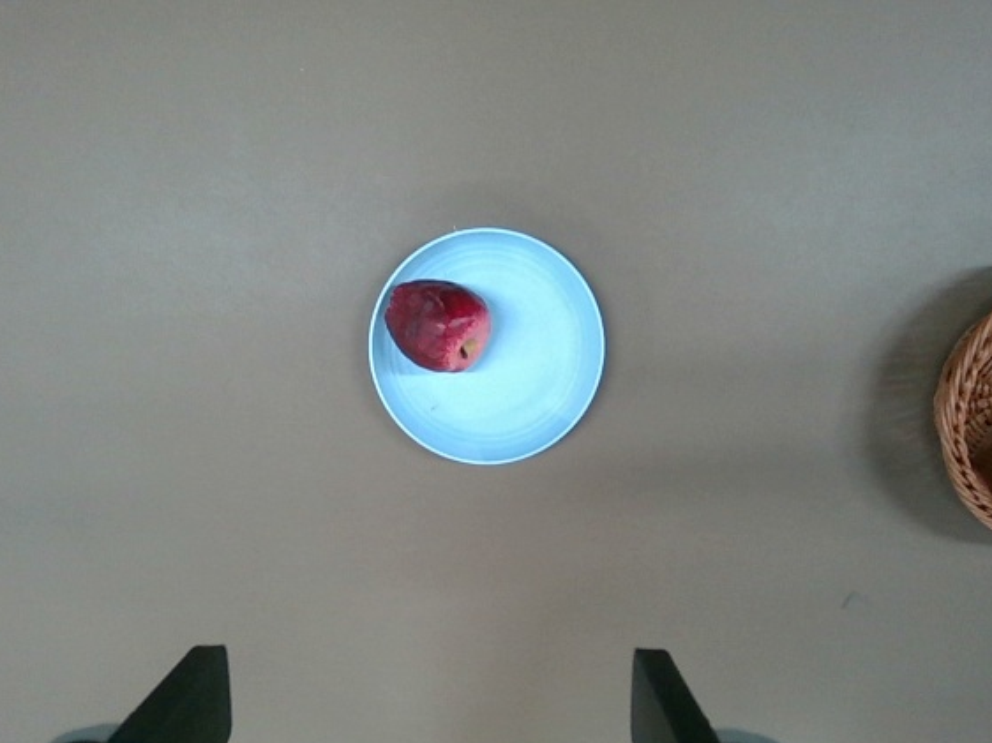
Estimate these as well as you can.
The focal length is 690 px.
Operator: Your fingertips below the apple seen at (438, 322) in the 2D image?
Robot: yes
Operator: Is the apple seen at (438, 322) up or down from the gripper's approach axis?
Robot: up
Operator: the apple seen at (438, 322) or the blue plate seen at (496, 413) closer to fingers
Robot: apple
